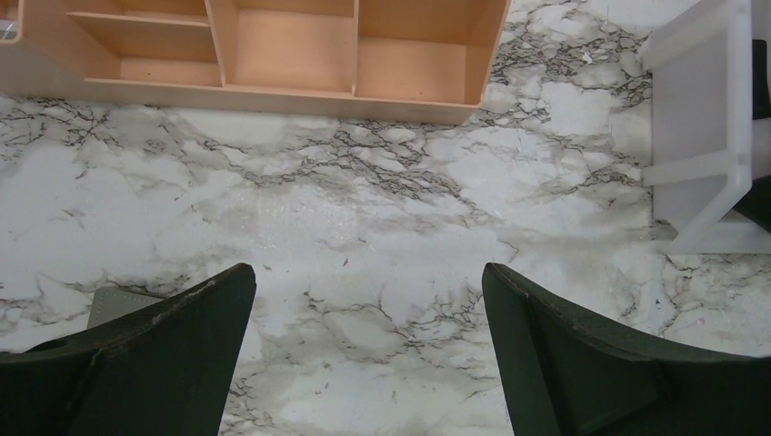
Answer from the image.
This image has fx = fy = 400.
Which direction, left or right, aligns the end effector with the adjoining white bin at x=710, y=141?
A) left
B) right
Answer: B)
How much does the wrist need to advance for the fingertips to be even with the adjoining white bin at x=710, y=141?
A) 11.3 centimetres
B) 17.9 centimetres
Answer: A)
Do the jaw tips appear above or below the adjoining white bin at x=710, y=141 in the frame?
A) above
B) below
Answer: B)
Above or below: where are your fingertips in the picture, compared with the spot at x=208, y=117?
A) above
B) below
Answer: B)
